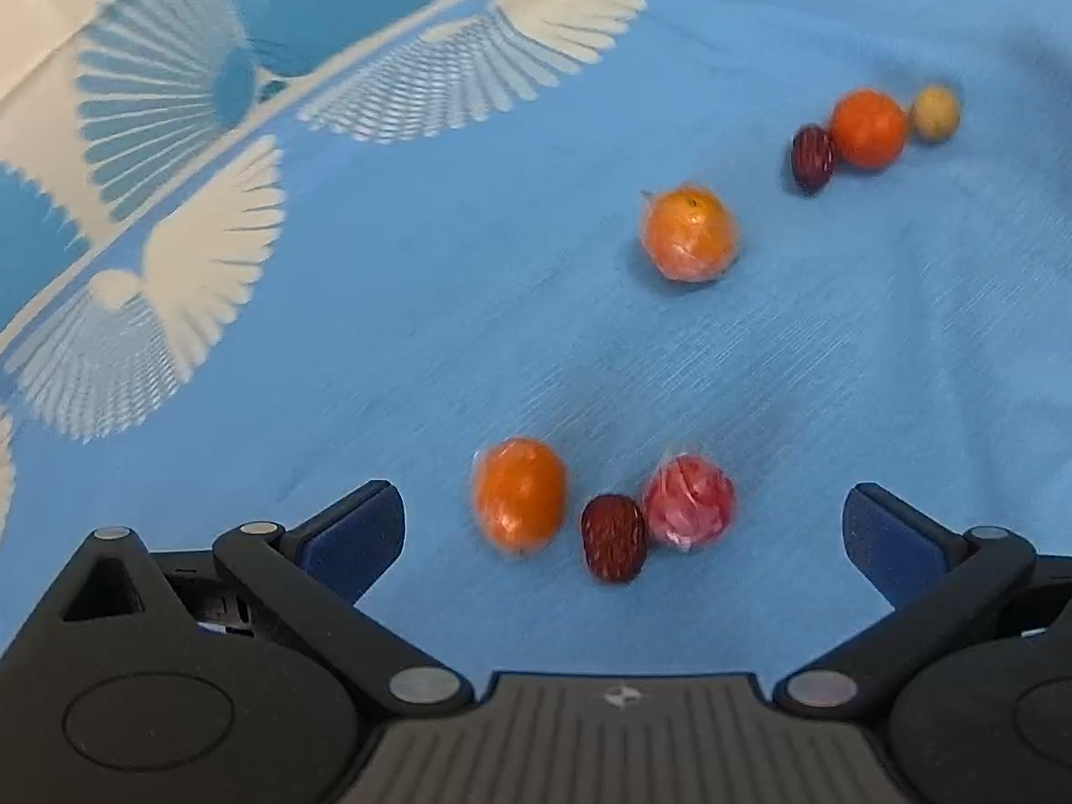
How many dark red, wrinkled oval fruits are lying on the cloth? Two
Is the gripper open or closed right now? The gripper is open, with its two fingers spread wide apart.
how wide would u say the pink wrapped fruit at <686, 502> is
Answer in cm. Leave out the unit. 3.0
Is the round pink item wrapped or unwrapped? Wrapped in clear plastic
